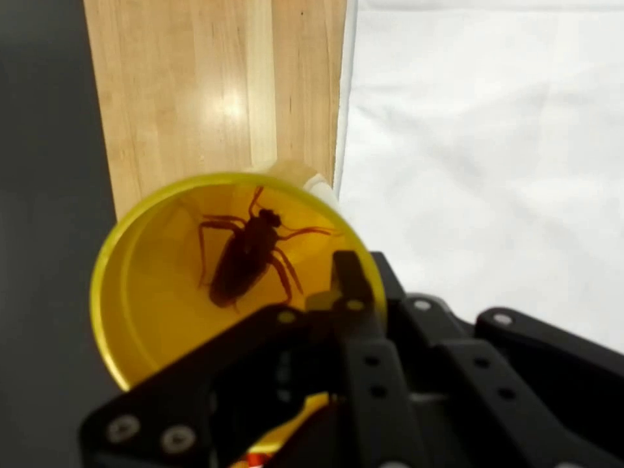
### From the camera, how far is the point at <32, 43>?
Approximately 172.7 centimeters

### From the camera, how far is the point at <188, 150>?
Approximately 48.0 centimeters

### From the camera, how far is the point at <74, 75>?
Approximately 171.3 centimeters

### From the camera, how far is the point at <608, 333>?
Approximately 39.8 centimeters

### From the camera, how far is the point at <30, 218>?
Approximately 201.0 centimeters

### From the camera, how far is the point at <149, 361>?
Approximately 16.5 centimeters

